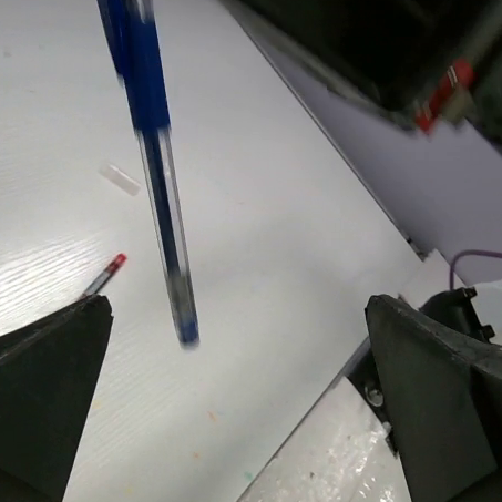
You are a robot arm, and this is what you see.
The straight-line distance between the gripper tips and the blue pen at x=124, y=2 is 9.3 cm.
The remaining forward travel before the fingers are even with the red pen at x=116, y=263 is 17.7 cm.
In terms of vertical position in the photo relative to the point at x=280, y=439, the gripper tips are further up.
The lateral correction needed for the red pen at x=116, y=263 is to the left.
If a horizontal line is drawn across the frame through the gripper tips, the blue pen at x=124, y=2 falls above it.
